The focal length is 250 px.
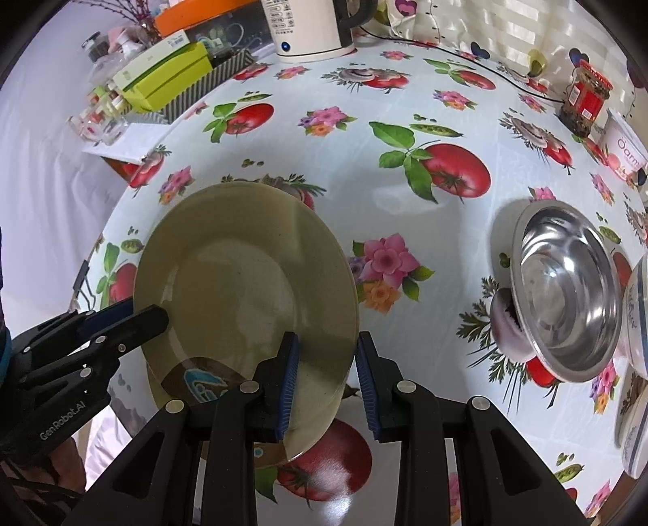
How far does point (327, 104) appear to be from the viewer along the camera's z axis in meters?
0.239

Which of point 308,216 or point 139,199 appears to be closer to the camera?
point 308,216

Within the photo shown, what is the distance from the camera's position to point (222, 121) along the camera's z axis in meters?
0.265

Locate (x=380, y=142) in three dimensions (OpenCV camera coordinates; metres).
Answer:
(0.053, -0.124, 0.205)

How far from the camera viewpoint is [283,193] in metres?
0.127

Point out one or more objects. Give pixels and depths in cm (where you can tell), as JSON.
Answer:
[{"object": "steel bowl", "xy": [567, 291]}, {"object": "patterned plate", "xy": [199, 380], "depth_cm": 13.1}]

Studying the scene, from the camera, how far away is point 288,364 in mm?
95

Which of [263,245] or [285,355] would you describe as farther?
[263,245]

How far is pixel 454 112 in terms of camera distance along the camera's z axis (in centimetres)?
21.1

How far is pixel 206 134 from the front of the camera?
0.262 metres

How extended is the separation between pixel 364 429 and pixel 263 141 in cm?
27.3

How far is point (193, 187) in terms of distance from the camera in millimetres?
226

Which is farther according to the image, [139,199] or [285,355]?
[139,199]

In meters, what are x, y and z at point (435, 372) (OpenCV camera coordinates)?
(0.070, 0.060, 0.135)

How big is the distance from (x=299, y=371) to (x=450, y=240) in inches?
5.32

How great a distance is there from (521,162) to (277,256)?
257 millimetres

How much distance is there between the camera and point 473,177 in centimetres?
17.8

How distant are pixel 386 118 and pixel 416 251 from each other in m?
0.157
